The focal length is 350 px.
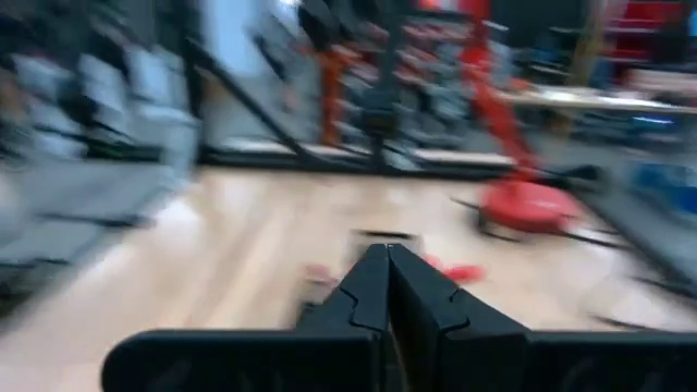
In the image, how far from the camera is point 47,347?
0.318 meters

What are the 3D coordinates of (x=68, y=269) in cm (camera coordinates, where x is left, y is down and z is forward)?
(33.8, 8.4, 41.8)

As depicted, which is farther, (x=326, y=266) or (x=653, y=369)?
(x=326, y=266)

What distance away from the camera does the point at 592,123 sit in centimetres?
355.2

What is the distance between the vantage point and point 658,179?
103.72 inches

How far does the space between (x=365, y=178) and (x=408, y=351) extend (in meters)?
0.624

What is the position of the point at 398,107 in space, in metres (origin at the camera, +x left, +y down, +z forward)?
(-0.090, -0.172, 0.662)

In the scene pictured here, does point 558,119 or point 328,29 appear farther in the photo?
point 558,119

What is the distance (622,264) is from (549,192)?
0.530 feet

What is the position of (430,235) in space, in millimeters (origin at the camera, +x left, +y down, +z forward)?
(-117, 53, 513)

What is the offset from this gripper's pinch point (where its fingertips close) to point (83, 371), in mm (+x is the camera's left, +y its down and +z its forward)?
(238, 129, 189)

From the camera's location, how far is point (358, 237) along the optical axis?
1.657ft

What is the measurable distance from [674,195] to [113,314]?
3398mm

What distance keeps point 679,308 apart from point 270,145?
722 mm

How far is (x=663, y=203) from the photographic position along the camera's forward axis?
8.553 feet

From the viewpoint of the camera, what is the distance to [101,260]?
436 mm

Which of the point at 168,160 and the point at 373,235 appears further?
the point at 168,160

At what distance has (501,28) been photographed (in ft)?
11.536

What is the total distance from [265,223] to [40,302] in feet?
0.874

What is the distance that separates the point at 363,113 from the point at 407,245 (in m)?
0.297

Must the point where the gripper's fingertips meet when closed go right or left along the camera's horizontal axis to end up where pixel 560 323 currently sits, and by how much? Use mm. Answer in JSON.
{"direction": "right", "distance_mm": 208}

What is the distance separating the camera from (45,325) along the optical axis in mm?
341

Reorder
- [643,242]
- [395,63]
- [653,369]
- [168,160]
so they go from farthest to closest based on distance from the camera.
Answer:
1. [168,160]
2. [395,63]
3. [643,242]
4. [653,369]

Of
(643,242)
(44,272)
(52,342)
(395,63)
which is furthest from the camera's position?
(395,63)

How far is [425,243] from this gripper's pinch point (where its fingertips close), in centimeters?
40.0

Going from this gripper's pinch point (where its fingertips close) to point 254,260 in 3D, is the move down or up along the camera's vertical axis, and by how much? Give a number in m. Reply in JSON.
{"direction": "down", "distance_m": 0.060}

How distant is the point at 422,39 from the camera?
214.1 cm
